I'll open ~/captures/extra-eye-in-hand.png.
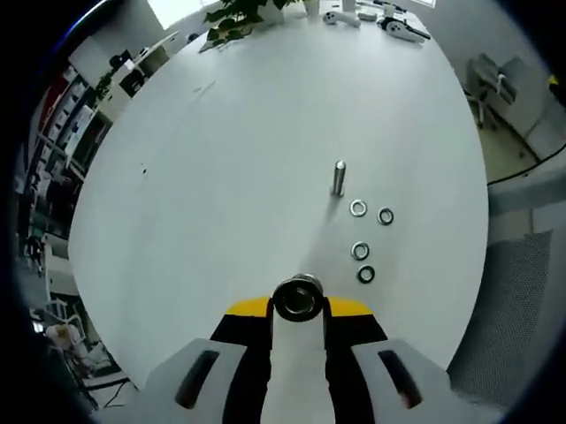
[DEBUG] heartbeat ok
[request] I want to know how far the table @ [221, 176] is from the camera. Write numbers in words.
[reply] Twenty-four centimetres
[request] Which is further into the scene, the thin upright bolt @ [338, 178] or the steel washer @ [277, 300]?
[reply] The thin upright bolt
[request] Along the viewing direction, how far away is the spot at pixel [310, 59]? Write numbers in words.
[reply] Thirty centimetres
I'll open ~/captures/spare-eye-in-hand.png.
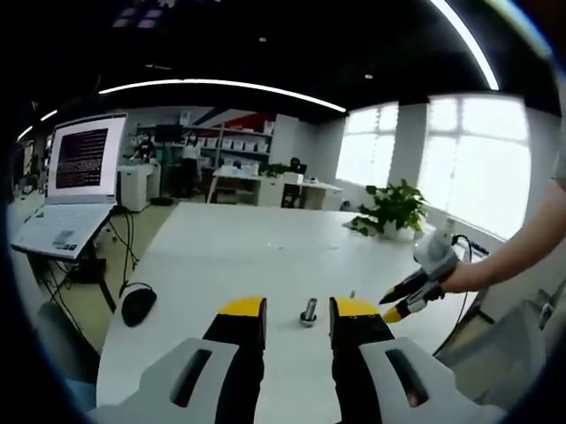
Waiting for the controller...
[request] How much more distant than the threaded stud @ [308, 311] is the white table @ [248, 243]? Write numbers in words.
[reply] Thirty-four centimetres
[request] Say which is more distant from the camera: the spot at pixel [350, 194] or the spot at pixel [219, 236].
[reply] The spot at pixel [350, 194]
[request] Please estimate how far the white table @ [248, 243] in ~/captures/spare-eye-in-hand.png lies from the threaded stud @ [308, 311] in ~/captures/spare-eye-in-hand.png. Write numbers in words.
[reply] Forty-one centimetres
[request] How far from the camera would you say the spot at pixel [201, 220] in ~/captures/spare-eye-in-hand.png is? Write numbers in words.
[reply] Eighty-two centimetres
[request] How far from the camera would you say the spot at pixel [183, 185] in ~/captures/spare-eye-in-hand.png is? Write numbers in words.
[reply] Three hundred eighty-one centimetres
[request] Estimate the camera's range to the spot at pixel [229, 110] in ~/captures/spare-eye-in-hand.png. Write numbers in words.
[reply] Four hundred sixty-three centimetres
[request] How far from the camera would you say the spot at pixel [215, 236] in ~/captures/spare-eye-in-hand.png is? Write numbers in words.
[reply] Sixty-nine centimetres
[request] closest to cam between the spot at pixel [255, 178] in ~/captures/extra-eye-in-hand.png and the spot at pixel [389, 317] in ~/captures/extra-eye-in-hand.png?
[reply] The spot at pixel [389, 317] in ~/captures/extra-eye-in-hand.png
